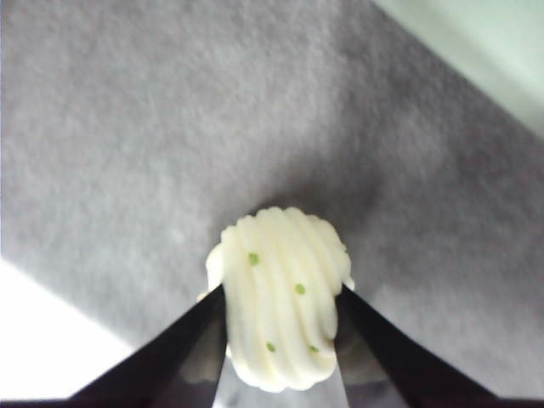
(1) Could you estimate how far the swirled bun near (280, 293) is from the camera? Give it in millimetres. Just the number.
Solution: 105
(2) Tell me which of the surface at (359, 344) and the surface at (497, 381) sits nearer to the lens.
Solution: surface at (359, 344)
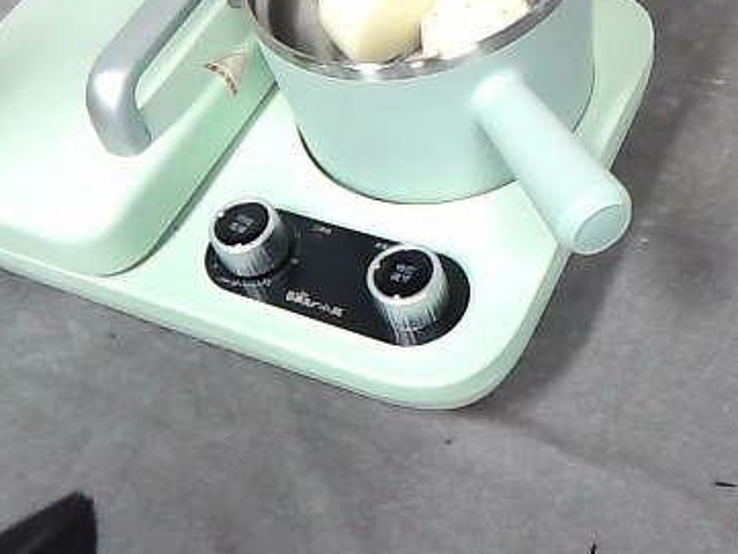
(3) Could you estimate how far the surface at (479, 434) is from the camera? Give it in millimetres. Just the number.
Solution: 421
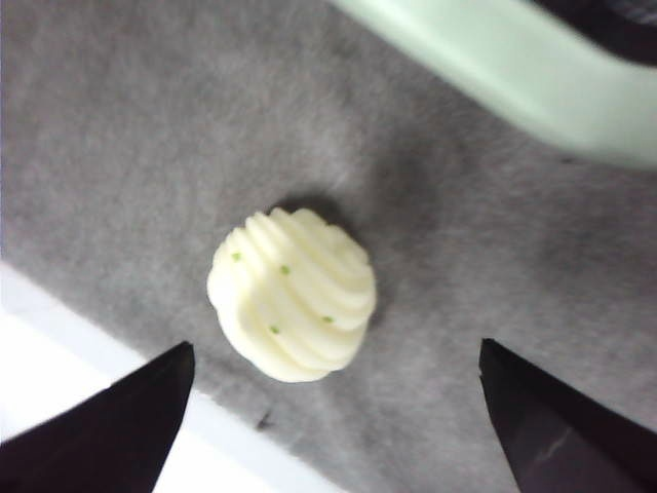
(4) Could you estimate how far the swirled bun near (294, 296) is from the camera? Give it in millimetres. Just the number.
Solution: 134
